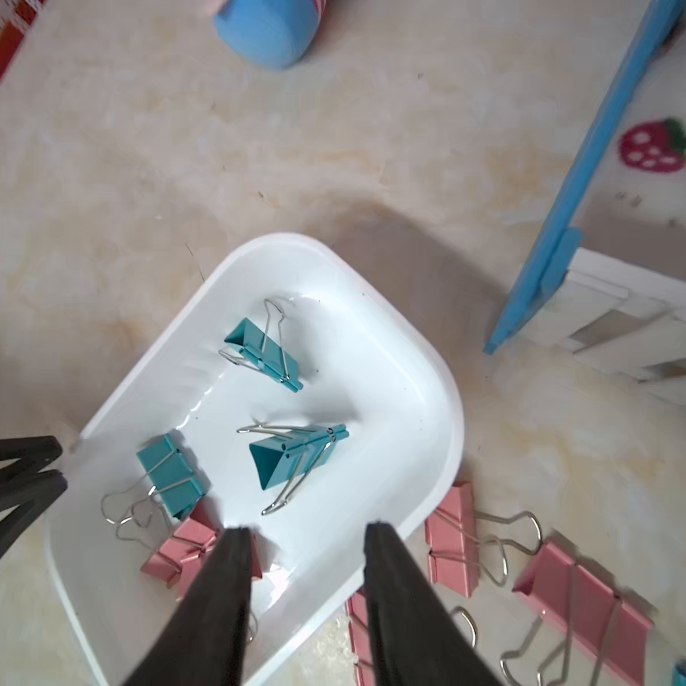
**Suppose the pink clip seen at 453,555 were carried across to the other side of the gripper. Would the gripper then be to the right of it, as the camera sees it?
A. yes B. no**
A.

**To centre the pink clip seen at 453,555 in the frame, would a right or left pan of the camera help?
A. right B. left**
A.

